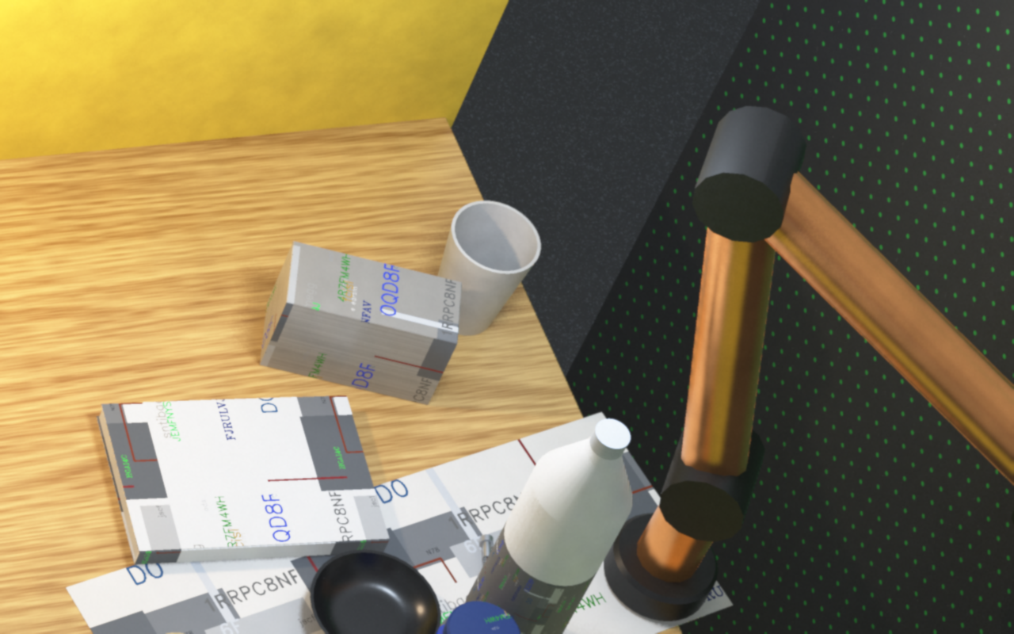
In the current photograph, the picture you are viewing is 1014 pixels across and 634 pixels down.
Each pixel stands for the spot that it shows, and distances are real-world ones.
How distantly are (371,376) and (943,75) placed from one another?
591 mm

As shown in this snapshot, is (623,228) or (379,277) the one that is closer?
(379,277)

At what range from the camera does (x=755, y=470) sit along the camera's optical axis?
11.956 feet

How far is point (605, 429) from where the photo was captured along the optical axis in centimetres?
343.6

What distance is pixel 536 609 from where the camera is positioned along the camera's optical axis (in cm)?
354.8

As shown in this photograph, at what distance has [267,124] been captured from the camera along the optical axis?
394.4cm

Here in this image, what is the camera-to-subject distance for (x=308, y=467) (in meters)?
3.696

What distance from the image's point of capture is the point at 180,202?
3.869 meters

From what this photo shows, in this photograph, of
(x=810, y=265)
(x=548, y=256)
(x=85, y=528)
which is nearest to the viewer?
(x=810, y=265)

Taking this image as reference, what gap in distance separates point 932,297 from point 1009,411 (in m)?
0.506

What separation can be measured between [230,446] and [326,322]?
0.143m

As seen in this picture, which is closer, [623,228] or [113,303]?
[113,303]

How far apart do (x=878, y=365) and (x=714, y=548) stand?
1.300 feet

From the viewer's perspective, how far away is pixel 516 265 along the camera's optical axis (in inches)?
151.92

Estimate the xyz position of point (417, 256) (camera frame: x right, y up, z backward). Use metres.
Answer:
(-0.084, 0.057, -3.918)

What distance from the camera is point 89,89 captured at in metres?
3.798

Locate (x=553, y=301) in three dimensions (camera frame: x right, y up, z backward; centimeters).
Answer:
(5.3, 1.8, -476.7)
